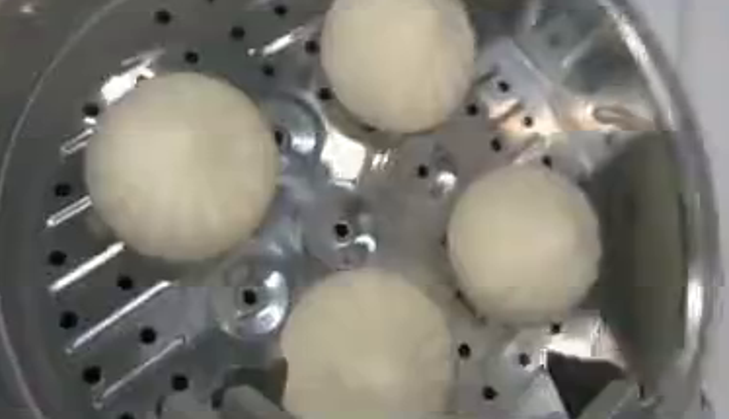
[request] Tell me how far it is between the spot at column 34, row 30 and the spot at column 96, row 414. Measure in cm.
[reply] roughly 14.5 centimeters
[request] Tell me how far it is between the spot at column 10, row 154 and the spot at column 0, row 168. Measure in cm.
[reply] roughly 0.8 centimeters
[request] Tell me how far it is between the spot at column 6, row 160 and the spot at column 494, row 71. Measure in cm.
[reply] roughly 22.5 centimeters
[request] How far into the scene is the spot at column 10, row 154, counting from the camera, in cm?
[reply] roughly 25.1 centimeters
[request] Which of these two is further from the camera: the spot at column 34, row 30, the spot at column 634, row 24?
[reply] the spot at column 634, row 24
[request] depth from camera for the spot at column 6, row 160
Measure in cm.
[reply] roughly 24.9 centimeters
